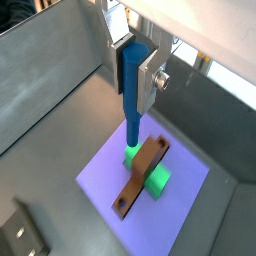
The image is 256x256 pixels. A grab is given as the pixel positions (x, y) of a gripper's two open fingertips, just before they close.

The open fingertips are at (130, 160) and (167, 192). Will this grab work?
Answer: Yes

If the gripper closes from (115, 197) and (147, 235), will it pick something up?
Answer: No

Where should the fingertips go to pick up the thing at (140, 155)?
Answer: [[133, 154], [164, 197]]

